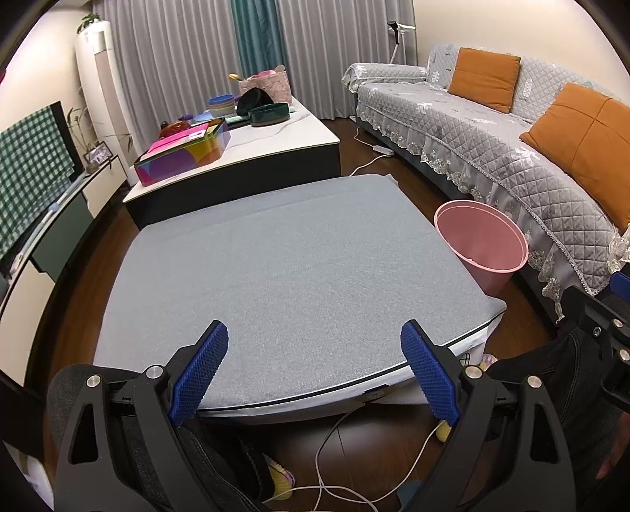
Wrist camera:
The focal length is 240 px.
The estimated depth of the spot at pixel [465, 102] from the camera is 37 inches.
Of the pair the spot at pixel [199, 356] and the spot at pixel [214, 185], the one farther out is the spot at pixel [214, 185].
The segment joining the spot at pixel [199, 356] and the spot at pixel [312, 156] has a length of 21 inches.
